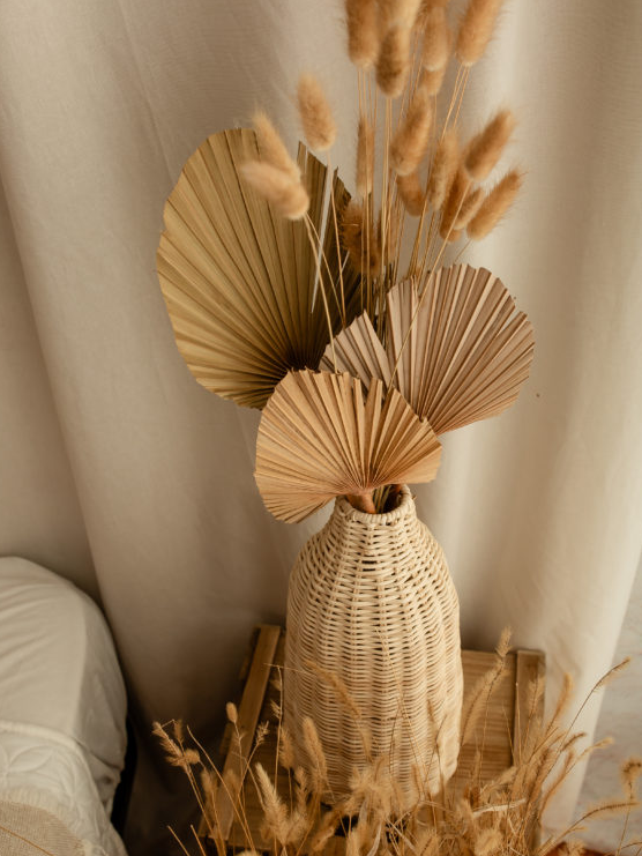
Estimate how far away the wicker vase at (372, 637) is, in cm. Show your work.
Endpoints: (405, 487), (403, 788)
Real span ≈ 29.2 cm
Span in pixels = sqrt((405 - 403)^2 + (788 - 487)^2) = 301 px
Focal length ≈ 900 px
Distance = focal length * real span / span in pixels = 900 * 29.2 / 301 = 87.3 cm
